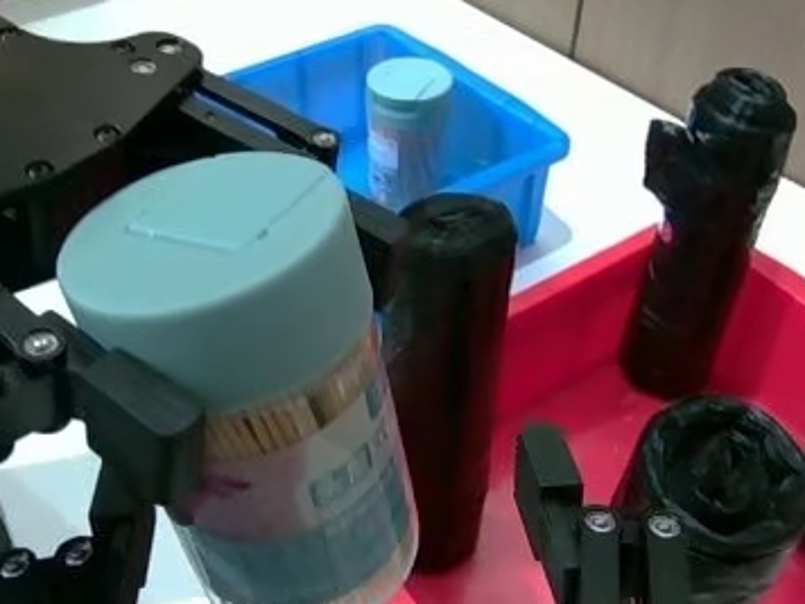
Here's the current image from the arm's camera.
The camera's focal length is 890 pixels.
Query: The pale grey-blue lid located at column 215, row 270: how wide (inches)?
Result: 1.7in
